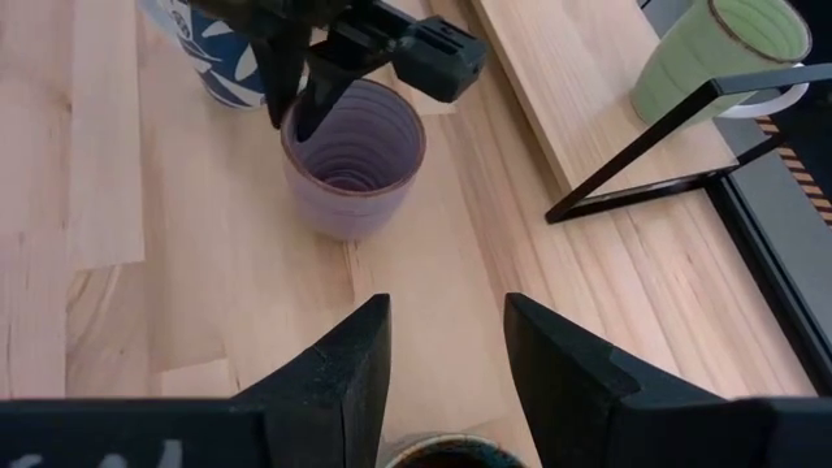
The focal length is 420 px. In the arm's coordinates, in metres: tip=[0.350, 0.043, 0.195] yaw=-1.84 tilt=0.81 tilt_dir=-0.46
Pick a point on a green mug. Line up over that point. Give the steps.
Green mug: at (729, 43)
Where the gripper would land: (370, 386)
Error right in the picture ≈ 0.234 m
Error up in the picture ≈ 0.225 m
Picture right, in the arm's axes = (cos(yaw), sin(yaw)) = (cos(-1.84), sin(-1.84)) = (-0.266, -0.964)
Picture up, in the arm's axes = (-sin(yaw), cos(yaw)) = (0.964, -0.266)
Move = error right × picture right + error up × picture up = 0.234 × (-0.266, -0.964) + 0.225 × (0.964, -0.266) = (0.155, -0.285) m
Target = tip + move = (0.350, 0.043) + (0.155, -0.285) = (0.505, -0.242) m
Length of the move = √(0.155² + (-0.285)²) = 0.324 m
Already lined up (within 0.02 m)? 0.324 ≥ 0.02, so no
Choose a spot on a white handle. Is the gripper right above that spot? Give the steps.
White handle: at (746, 111)
Where the gripper would land: (370, 386)
Error right in the picture ≈ 0.321 m
Error up in the picture ≈ 0.234 m
Picture right, in the arm's axes = (cos(yaw), sin(yaw)) = (cos(-1.84), sin(-1.84)) = (-0.266, -0.964)
Picture up, in the arm's axes = (-sin(yaw), cos(yaw)) = (0.964, -0.266)
Move = error right × picture right + error up × picture up = 0.321 × (-0.266, -0.964) + 0.234 × (0.964, -0.266) = (0.140, -0.372) m
Target = tip + move = (0.350, 0.043) + (0.140, -0.372) = (0.490, -0.329) m
Length of the move = √(0.140² + (-0.372)²) = 0.397 m
Lined up (within 0.02 m)? 0.397 ≥ 0.02, so no
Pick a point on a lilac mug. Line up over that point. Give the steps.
Lilac mug: at (354, 167)
Where the gripper would land: (370, 386)
Error right in the picture ≈ -0.024 m
Error up in the picture ≈ 0.146 m
Picture right, in the arm's axes = (cos(yaw), sin(yaw)) = (cos(-1.84), sin(-1.84)) = (-0.266, -0.964)
Picture up, in the arm's axes = (-sin(yaw), cos(yaw)) = (0.964, -0.266)
Move = error right × picture right + error up × picture up = -0.024 × (-0.266, -0.964) + 0.146 × (0.964, -0.266) = (0.147, -0.016) m
Target = tip + move = (0.350, 0.043) + (0.147, -0.016) = (0.497, 0.027) m
Length of the move = √(0.147² + (-0.016)²) = 0.148 m
Already lined up (within 0.02 m)? 0.148 ≥ 0.02, so no
